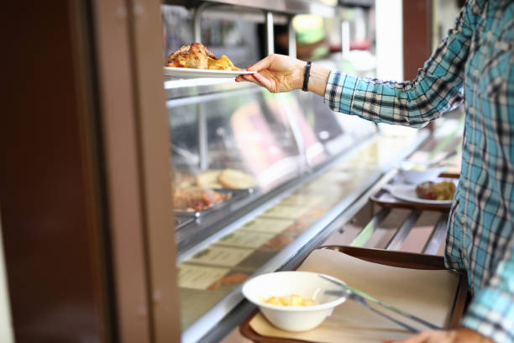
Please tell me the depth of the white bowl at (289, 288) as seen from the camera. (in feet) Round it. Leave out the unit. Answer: 5
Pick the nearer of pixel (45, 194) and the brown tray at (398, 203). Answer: pixel (45, 194)
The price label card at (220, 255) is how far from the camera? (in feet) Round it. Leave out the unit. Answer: 7
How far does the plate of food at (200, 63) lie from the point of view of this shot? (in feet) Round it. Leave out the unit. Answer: 5
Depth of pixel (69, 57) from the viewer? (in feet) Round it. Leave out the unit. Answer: 4
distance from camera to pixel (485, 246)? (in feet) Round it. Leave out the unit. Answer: 5
